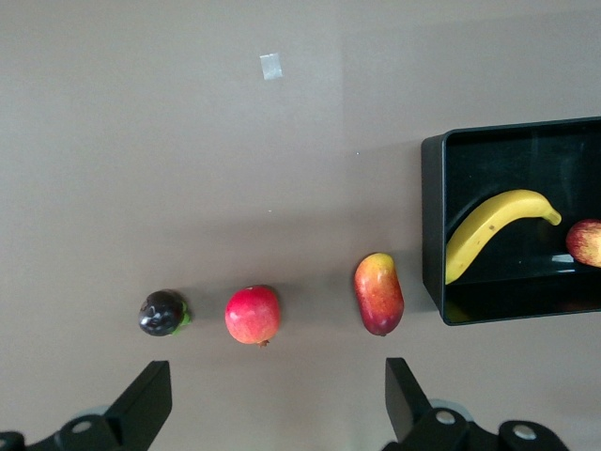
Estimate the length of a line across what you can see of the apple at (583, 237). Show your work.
True span ≈ 5.9 cm
Edges: (583, 221), (583, 263)
Apparent span = 263 - 221 = 42 px
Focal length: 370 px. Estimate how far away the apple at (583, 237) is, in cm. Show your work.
Distance from the camera = focal length * true span / apparent span = 370 * 5.9 / 42 = 52.0 cm
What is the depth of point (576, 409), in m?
0.607
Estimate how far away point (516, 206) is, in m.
0.488
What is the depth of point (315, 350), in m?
0.571
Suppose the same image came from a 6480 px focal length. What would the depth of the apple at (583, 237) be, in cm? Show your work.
Distance from the camera = focal length * true span / apparent span = 6480 * 5.9 / 42 = 910.3 cm
